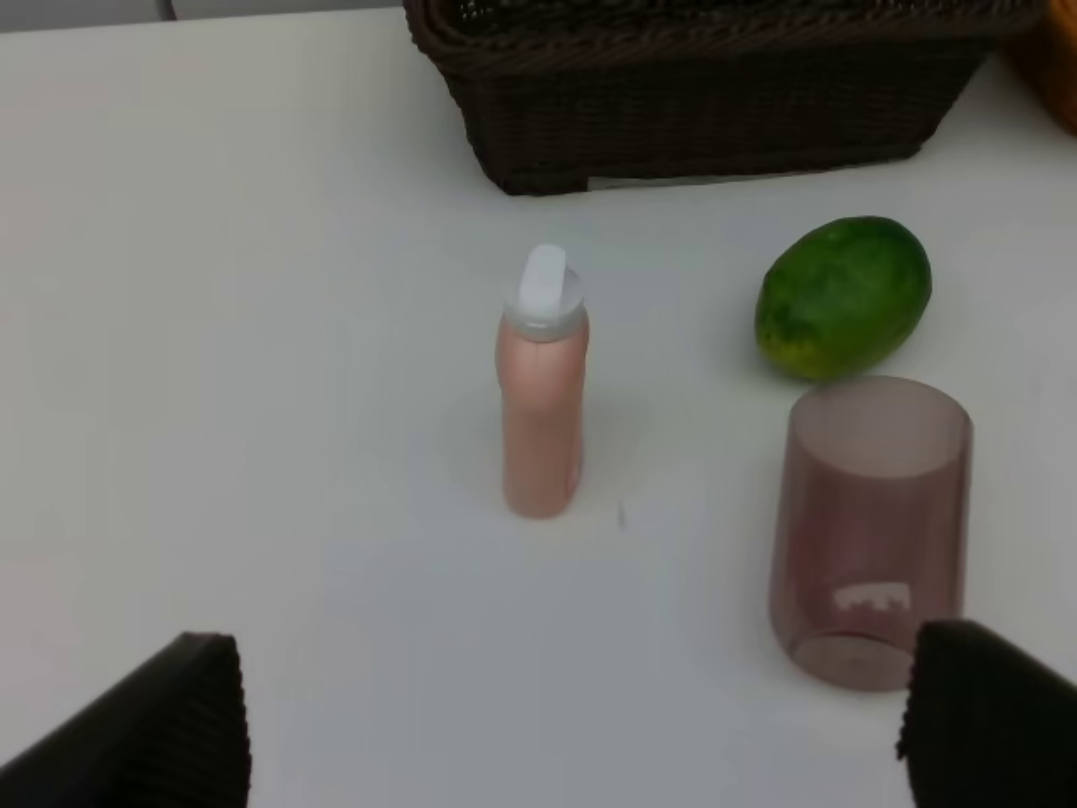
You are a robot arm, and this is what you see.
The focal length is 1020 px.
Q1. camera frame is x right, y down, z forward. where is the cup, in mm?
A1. [111, 38, 339]

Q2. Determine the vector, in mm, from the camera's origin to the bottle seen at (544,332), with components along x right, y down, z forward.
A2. [3, -21, 333]

